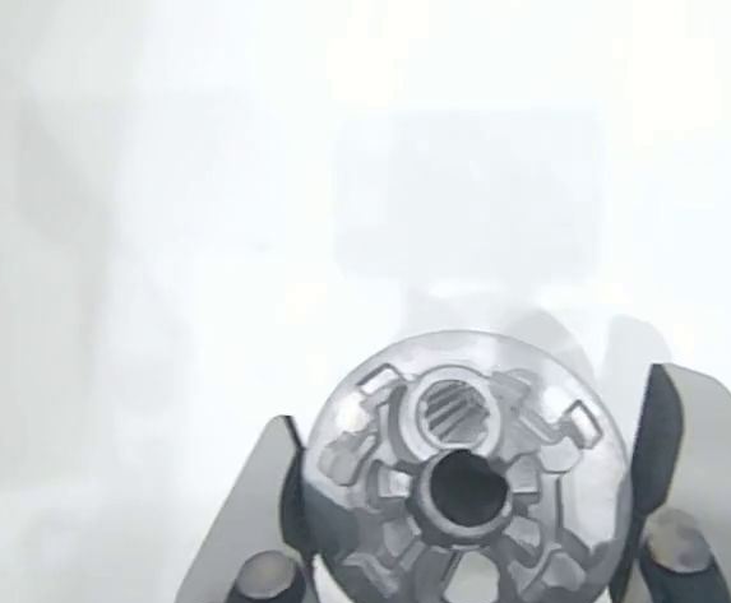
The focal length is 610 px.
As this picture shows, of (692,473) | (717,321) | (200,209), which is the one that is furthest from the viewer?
(200,209)

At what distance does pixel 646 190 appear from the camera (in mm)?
144

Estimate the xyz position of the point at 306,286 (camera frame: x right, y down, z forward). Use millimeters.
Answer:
(-16, -2, 172)

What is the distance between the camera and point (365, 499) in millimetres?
99

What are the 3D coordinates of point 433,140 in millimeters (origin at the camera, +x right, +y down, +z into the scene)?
(16, -39, 161)

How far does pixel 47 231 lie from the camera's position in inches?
7.72

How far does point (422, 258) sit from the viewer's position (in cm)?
16.2

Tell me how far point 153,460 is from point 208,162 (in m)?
0.086

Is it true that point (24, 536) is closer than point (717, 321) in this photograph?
No

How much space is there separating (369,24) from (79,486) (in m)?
0.155

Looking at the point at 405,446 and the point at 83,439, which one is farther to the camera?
the point at 83,439

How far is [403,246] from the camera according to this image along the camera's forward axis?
0.537ft

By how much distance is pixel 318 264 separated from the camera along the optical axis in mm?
171

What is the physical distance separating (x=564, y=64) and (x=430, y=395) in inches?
3.80

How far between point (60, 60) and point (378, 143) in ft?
0.305

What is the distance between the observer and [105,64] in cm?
18.8

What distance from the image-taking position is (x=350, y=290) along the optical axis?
16.9cm
